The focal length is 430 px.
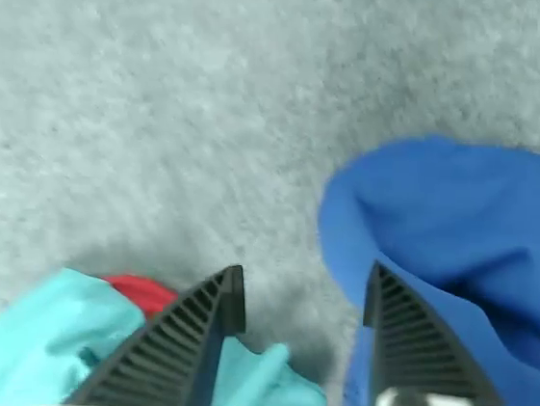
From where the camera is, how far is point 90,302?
0.222 m

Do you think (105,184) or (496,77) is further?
(105,184)

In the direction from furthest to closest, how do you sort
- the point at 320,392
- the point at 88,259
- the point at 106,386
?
the point at 88,259
the point at 320,392
the point at 106,386

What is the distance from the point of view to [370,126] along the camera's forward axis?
10.00 inches

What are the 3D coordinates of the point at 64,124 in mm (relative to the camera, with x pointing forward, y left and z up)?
(288, 136, 52)

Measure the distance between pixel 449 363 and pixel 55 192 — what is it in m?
0.269

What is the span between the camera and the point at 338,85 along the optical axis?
0.849 feet

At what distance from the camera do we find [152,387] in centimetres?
8.4

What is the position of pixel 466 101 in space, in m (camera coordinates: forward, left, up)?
(0.245, -0.110, 0.057)

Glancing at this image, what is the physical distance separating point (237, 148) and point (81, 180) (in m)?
0.106

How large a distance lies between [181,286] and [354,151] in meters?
0.133

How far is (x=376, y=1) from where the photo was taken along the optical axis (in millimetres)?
258

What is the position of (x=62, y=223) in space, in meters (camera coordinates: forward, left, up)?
(0.285, 0.136, -0.013)

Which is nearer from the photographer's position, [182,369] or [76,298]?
[182,369]

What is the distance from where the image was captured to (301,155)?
0.853 ft

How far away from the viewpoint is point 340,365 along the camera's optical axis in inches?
9.73

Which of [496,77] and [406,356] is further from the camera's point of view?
[496,77]

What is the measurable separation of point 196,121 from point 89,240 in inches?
4.07

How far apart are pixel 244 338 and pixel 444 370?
0.184 meters

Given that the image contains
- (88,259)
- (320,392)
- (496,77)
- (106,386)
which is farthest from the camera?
(88,259)

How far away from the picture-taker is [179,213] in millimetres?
270

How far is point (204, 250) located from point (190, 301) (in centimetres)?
15.3

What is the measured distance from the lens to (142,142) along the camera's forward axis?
0.278 metres
